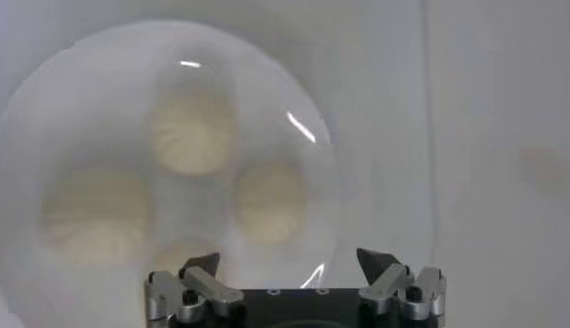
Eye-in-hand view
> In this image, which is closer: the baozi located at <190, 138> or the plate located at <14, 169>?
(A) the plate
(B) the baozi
(A) the plate
